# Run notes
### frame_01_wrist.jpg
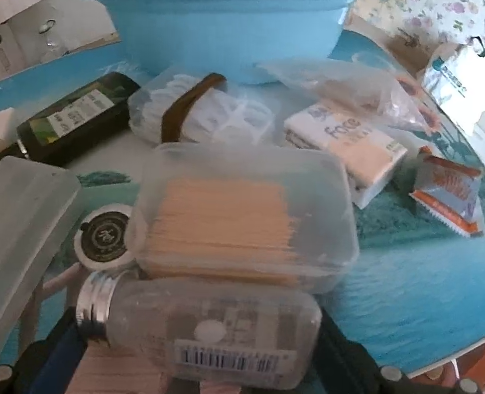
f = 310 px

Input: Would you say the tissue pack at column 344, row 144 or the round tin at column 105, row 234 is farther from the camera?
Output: The tissue pack is more distant.
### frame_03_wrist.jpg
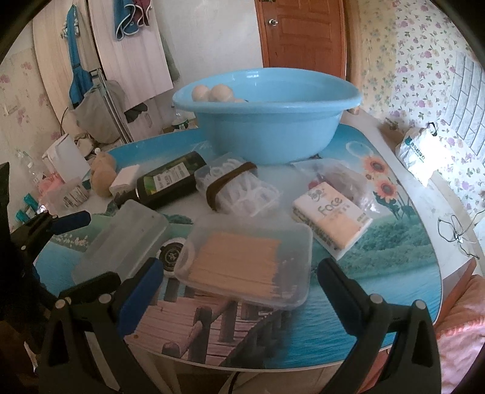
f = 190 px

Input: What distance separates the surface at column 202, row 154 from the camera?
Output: 269mm from the camera.
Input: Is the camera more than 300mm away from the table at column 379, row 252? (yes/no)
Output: No.
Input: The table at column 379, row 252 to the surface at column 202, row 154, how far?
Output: Around 258mm.
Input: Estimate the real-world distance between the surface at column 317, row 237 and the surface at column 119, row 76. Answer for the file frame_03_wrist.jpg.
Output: Somewhere around 1035mm.
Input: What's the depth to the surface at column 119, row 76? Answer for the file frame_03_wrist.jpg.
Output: Approximately 606mm.
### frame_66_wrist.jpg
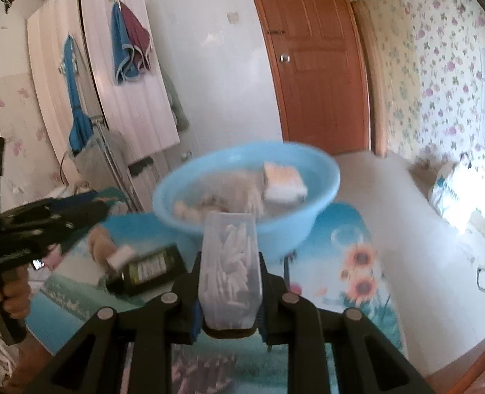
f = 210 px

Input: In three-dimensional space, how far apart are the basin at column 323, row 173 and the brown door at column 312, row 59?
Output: Close to 1558mm.
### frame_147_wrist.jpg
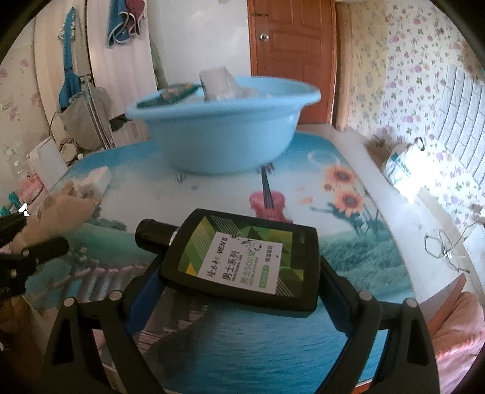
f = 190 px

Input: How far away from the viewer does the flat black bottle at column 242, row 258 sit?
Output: About 96mm from the camera.
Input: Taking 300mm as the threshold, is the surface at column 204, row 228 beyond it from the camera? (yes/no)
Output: No.
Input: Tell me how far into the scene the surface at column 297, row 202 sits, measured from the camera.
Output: The depth is 179mm.
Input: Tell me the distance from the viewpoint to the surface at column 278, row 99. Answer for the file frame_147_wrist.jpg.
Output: Roughly 127mm from the viewpoint.
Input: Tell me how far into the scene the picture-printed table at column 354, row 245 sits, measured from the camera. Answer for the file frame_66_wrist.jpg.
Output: Roughly 255mm.
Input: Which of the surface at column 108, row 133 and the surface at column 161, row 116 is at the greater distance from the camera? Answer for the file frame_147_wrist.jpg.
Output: Farther: the surface at column 108, row 133
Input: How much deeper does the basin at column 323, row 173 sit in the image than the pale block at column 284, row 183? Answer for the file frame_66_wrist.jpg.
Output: It's 49mm deeper.
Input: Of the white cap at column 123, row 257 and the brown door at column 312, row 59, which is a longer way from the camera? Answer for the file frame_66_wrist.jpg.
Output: The brown door is further away.
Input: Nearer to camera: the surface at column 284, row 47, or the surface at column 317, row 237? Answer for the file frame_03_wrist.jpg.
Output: That's the surface at column 317, row 237.
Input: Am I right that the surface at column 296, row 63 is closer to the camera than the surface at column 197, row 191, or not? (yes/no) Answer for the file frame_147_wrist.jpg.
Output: No.
